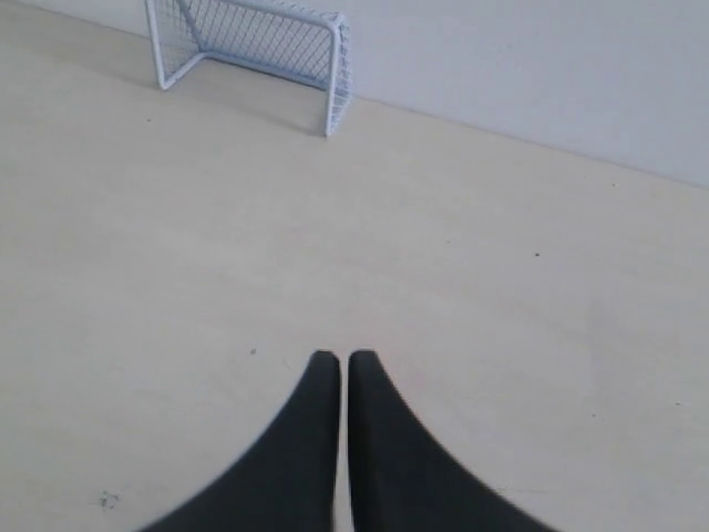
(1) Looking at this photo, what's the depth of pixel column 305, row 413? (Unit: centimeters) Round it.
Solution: 9
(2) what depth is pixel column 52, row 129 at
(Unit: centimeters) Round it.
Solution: 55
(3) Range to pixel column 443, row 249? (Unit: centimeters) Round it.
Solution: 49
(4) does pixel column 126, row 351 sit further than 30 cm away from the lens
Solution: yep
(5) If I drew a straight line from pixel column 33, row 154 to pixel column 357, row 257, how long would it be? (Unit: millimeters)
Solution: 323
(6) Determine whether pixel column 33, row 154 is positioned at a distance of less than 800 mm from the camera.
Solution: yep
